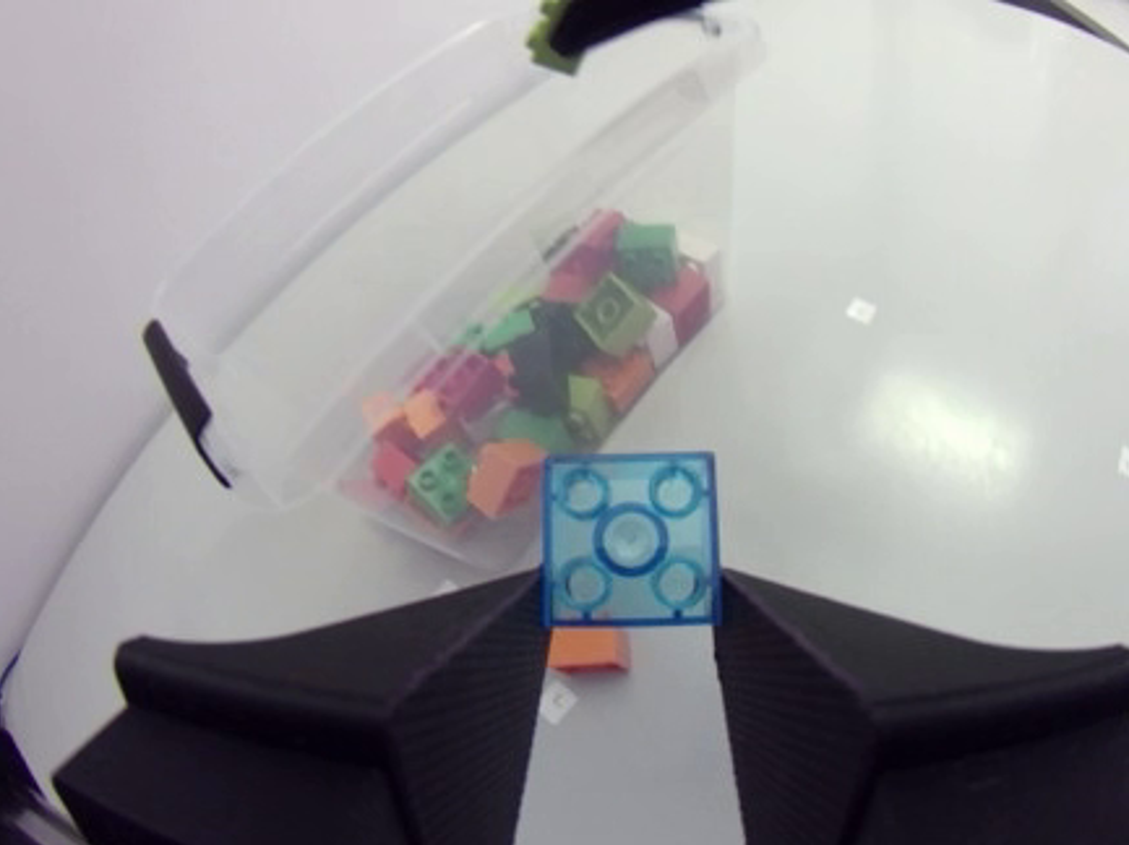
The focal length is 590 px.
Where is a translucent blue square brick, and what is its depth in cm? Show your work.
Position in the image: (629, 499)
Edges: (546, 539), (715, 539)
Apparent size = 715 - 546 = 169 px
True size ≈ 2.9 cm
Depth = focal length × true size / apparent size = 590 × 2.9 / 169 = 10.1 cm
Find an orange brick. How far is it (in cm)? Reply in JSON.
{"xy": [507, 473], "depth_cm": 25.6}
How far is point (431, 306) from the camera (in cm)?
15.7
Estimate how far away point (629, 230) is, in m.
0.235
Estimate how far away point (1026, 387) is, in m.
0.291
